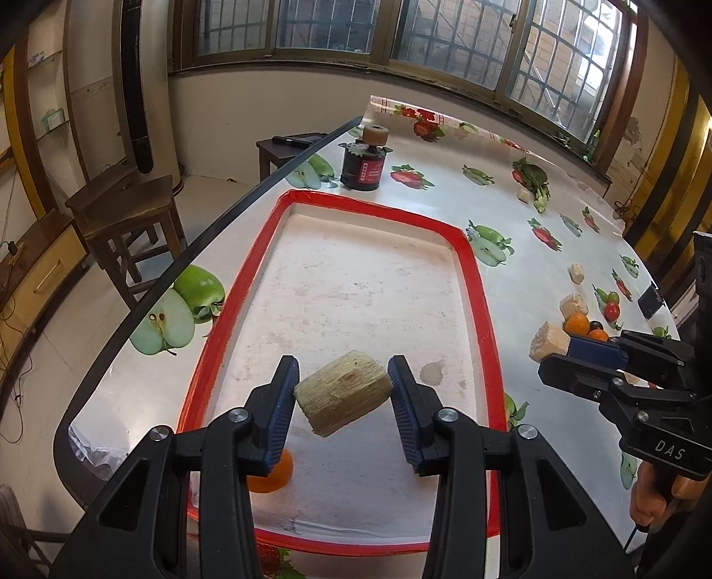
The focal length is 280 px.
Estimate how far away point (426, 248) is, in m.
0.296
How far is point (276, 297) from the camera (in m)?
0.223
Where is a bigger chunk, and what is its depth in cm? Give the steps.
Position in the image: (344, 392)
Edge pixels: (304, 414), (384, 367)
Apparent span = √((384 - 304)² + (414 - 367)²) = 93 px
Physical span ≈ 3.6 cm
Depth = focal length × physical span / apparent span = 280 × 3.6 / 93 = 10.8 cm
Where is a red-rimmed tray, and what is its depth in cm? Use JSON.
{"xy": [483, 321], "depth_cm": 21.6}
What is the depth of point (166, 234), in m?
0.836
